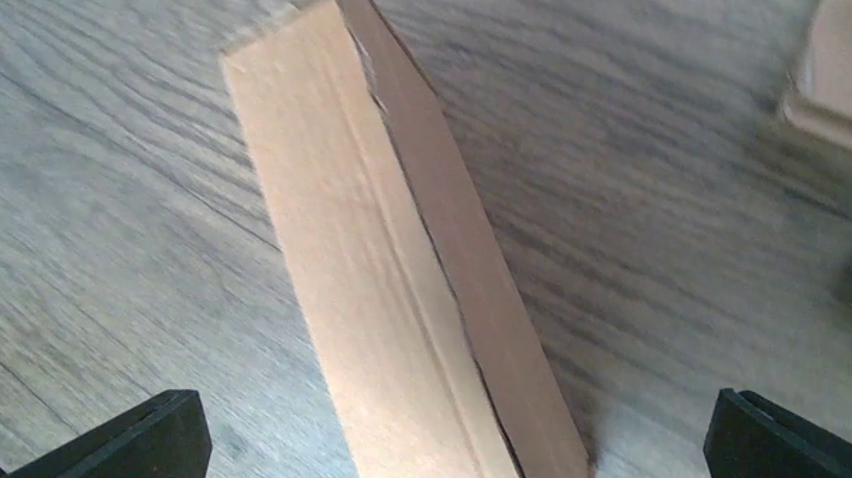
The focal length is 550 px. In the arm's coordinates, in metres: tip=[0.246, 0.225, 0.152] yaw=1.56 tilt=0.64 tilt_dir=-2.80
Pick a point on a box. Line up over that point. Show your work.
Box: at (469, 451)
Spot straight below the gripper: (531, 367)
Offset right in the image ~ -0.008 m
Offset up in the image ~ -0.015 m
Image right, in the arm's axes = (cos(yaw), sin(yaw)) = (cos(1.56), sin(1.56)) = (0.011, 1.000)
Image up, in the arm's axes = (-sin(yaw), cos(yaw)) = (-1.000, 0.011)
Move = offset right * image right + offset up * image up = -0.008 * (0.011, 1.000) + (-0.015) * (-1.000, 0.011) = (0.015, -0.008) m
New position = tip + move = (0.246, 0.225) + (0.015, -0.008) = (0.261, 0.217) m
Distance to move = sqrt(0.015**2 + (-0.008)**2) = 0.017 m
Already lined up (within 0.02 m)? 0.017 < 0.02, so yes
